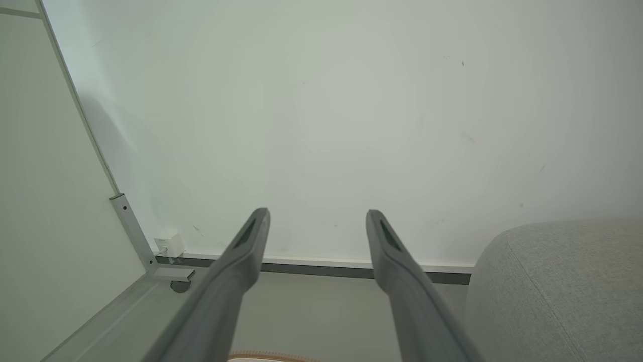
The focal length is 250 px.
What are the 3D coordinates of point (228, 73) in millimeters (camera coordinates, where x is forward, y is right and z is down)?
(641, -244, -337)

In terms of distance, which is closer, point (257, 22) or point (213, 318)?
point (213, 318)

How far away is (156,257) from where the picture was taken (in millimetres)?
961

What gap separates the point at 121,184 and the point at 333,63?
36.26 inches

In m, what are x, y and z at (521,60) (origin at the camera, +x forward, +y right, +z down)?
(0.469, 0.402, -0.282)

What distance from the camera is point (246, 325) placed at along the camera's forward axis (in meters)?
0.71

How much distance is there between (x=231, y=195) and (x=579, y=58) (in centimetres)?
91.8

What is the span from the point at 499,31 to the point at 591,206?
455mm

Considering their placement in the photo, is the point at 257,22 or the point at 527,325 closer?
the point at 527,325

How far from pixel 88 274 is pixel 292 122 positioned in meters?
0.75

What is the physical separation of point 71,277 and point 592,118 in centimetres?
133.2

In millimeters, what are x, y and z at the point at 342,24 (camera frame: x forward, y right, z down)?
(528, 49, -385)

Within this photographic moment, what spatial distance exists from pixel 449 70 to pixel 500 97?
4.79 inches

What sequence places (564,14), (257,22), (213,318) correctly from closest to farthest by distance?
(213,318), (564,14), (257,22)

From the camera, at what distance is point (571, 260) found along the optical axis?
11.57 inches

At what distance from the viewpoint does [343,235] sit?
2.494 ft

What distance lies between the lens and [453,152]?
1.892 feet

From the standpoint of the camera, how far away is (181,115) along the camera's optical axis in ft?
2.41

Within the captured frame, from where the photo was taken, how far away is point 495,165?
1.853 feet

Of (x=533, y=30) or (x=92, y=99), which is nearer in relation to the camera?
(x=533, y=30)

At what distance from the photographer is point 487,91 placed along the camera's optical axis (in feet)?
1.67

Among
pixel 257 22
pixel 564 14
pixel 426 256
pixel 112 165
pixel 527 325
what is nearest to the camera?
pixel 527 325

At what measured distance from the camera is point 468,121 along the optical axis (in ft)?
1.78
